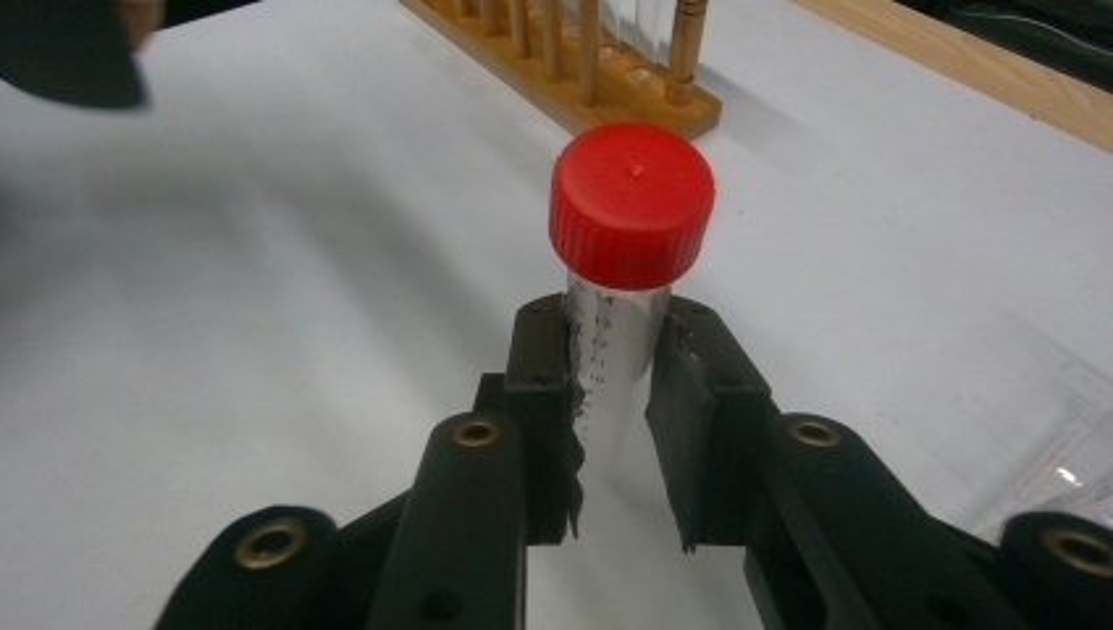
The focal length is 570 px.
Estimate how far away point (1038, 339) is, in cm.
22.9
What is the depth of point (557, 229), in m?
0.060
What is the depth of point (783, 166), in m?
0.292
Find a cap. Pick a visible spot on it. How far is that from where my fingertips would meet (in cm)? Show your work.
Where the fingertips would meet: pixel (600, 347), depth ≈ 11.2 cm
Cap: pixel (631, 203), depth ≈ 5.6 cm
Ahead = object depth - fingertip depth = 5.6 - 11.2 = -5.6 cm
Right of the fingertips ≈ -0.1 cm
Down from the fingertips ≈ -1.7 cm
Distance = √(ahead² + right² + down²) = √((-5.6)² + (-0.1)² + (-1.7)²) = 5.9 cm
